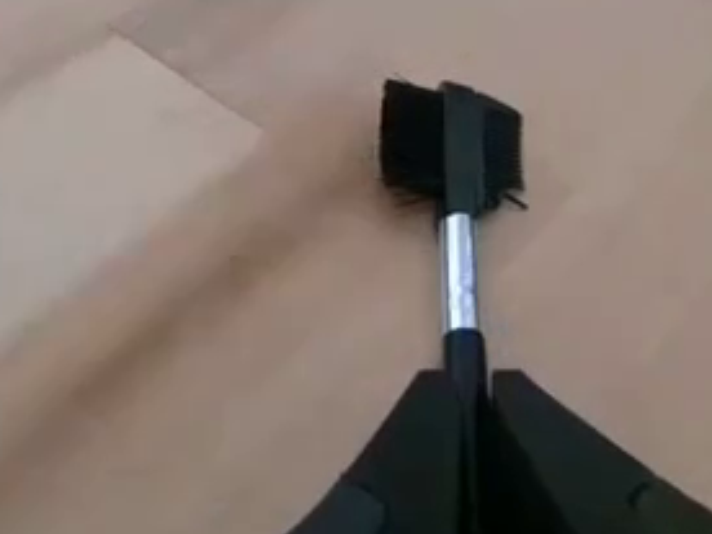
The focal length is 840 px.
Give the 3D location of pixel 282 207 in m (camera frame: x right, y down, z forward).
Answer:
(-0.011, -0.009, 0.127)

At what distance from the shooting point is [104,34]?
148 mm

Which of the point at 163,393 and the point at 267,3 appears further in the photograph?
the point at 267,3

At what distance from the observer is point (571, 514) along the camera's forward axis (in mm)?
68

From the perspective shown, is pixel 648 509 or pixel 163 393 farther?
pixel 163 393

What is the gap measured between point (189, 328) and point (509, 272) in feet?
0.151

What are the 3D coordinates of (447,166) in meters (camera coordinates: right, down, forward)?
(0.014, -0.015, 0.128)

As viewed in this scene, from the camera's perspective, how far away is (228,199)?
0.420 feet

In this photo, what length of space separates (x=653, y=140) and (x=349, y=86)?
0.052 m

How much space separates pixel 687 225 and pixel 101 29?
105 millimetres

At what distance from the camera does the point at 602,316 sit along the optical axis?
0.384ft

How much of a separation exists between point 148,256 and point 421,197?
4.2cm

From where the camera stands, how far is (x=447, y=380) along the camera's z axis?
103 mm

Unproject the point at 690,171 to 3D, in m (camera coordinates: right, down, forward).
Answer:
(0.054, -0.015, 0.133)

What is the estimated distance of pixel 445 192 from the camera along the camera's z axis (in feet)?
0.412

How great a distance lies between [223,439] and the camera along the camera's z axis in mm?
106

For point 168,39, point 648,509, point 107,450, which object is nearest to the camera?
point 648,509

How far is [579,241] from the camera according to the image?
12.5 cm

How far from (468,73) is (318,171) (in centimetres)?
3.4

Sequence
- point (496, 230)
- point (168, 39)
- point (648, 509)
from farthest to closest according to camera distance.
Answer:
1. point (168, 39)
2. point (496, 230)
3. point (648, 509)

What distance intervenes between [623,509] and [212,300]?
0.067m

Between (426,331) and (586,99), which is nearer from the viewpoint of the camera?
(426,331)

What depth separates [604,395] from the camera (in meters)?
0.110
